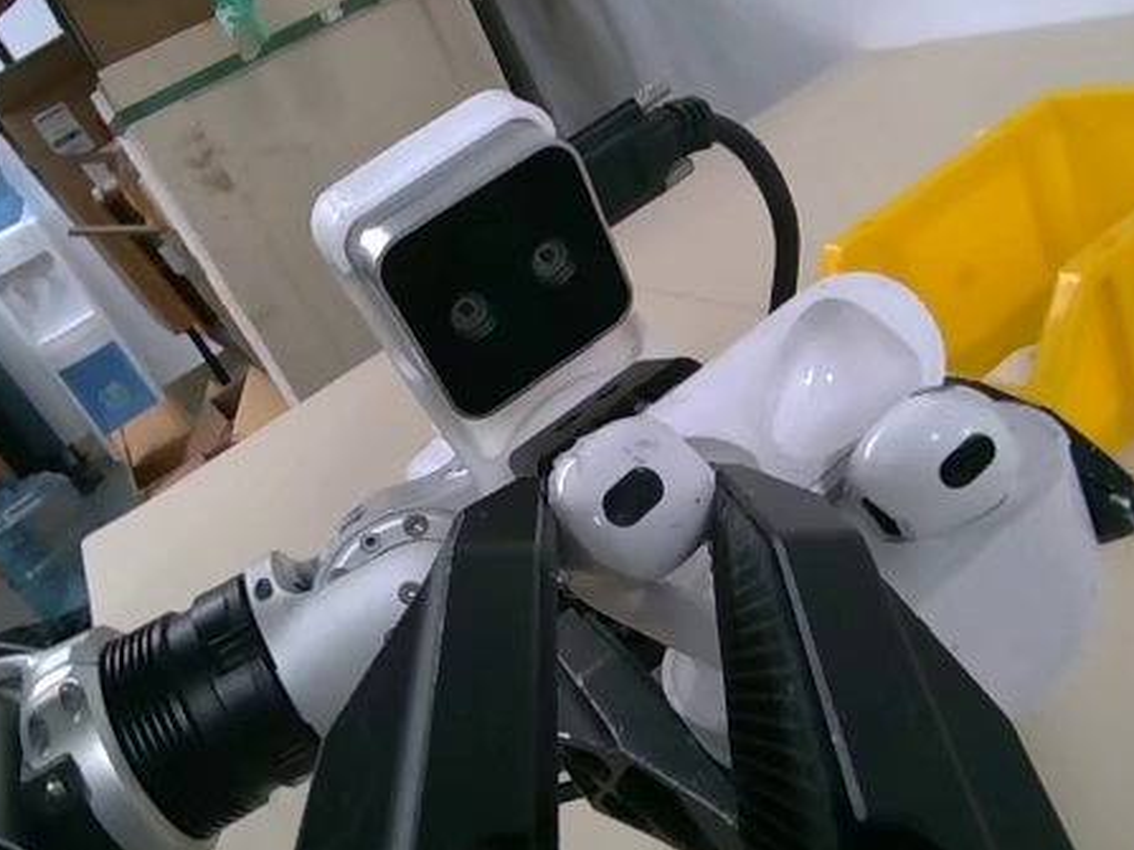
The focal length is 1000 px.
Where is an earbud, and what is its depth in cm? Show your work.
Pixel: (934, 465)
Edge pixels: (897, 404), (959, 526)
Apparent size = √((959 - 897)² + (526 - 404)²) = 137 px
True size ≈ 1.8 cm
Depth = focal length · true size / apparent size = 1000 · 1.8 / 137 = 13.1 cm
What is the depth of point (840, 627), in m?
0.07
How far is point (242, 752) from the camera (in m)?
0.23
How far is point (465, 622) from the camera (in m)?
0.07
